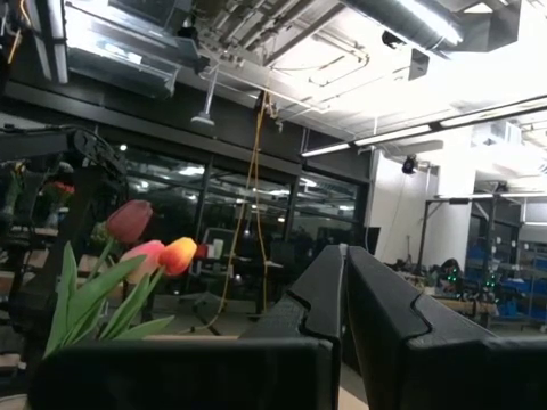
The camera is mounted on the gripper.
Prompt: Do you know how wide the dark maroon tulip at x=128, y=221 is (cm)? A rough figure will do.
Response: 3

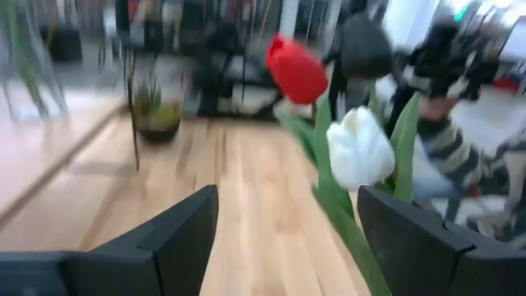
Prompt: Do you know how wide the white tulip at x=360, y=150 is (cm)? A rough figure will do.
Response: 3

